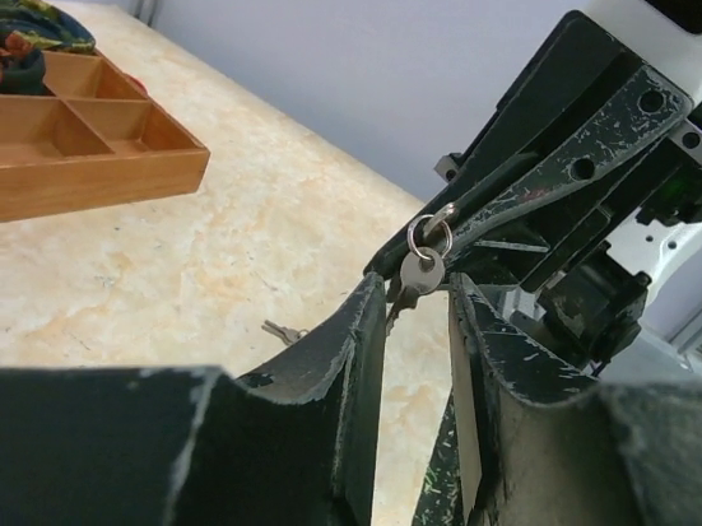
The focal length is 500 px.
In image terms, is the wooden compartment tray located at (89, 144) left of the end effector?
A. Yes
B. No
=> A
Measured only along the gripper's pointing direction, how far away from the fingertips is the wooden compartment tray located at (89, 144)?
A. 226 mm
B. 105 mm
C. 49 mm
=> A
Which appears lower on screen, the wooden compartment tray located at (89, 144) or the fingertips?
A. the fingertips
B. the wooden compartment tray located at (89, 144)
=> A
